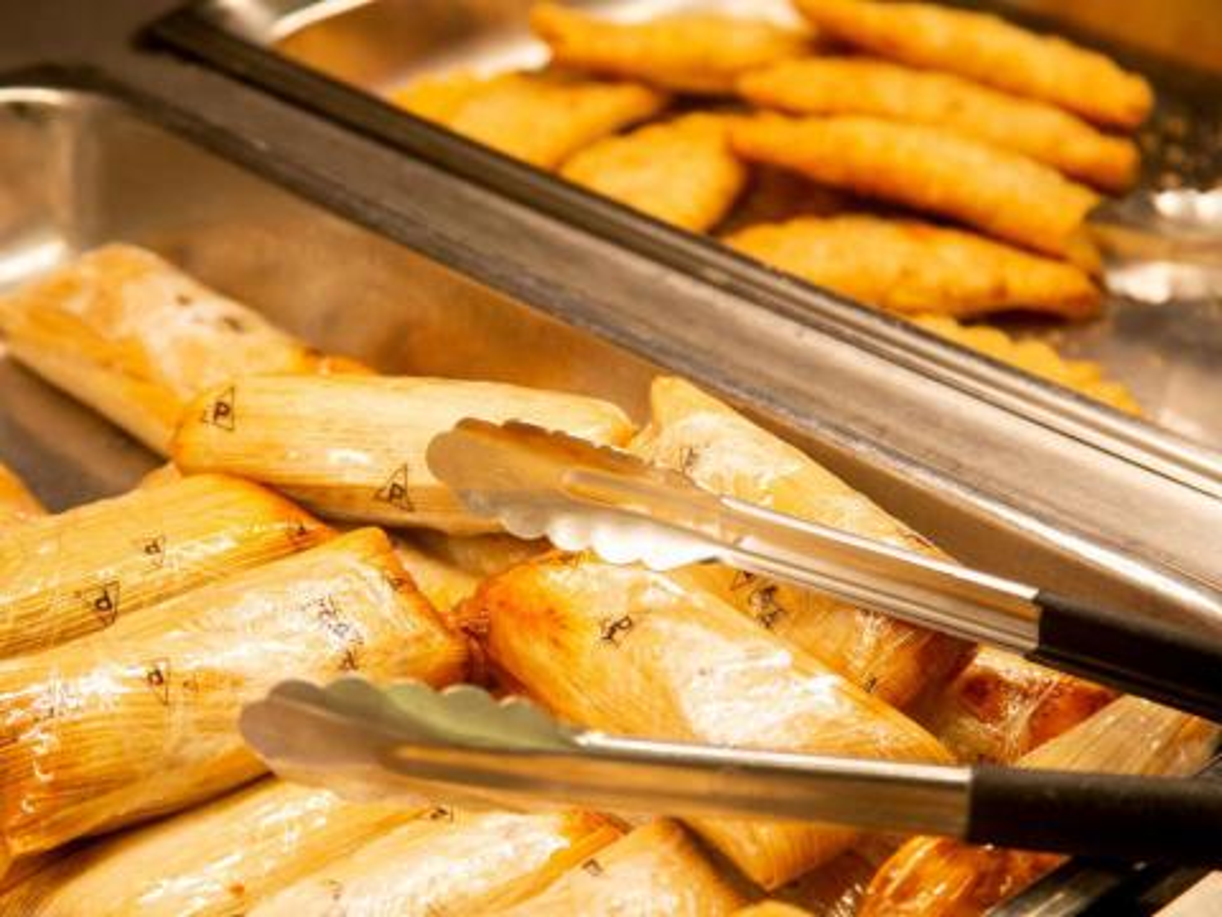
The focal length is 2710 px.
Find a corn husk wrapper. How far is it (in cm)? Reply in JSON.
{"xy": [683, 683], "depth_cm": 62.9}
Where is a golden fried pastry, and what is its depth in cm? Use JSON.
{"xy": [948, 110], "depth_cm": 93.4}
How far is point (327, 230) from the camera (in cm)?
83.0
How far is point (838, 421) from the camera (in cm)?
72.6
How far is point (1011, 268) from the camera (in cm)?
88.9
